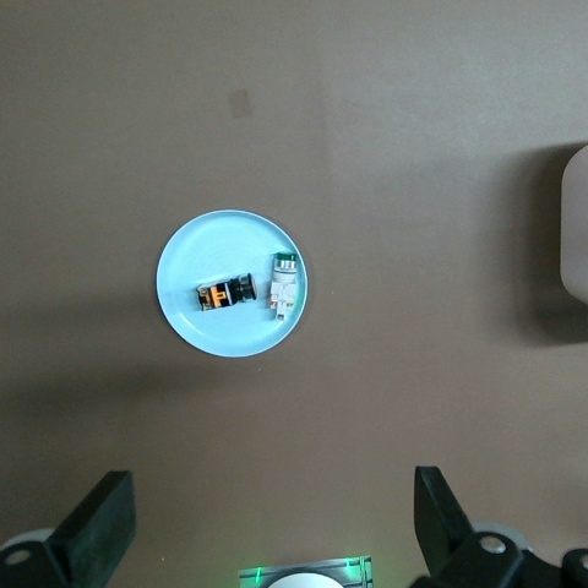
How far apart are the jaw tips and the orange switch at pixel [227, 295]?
Estimated at 42.1 cm.
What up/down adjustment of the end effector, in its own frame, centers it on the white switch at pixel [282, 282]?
It's 4.6 cm up in the gripper's frame.
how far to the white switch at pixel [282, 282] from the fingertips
It measures 41.5 cm.
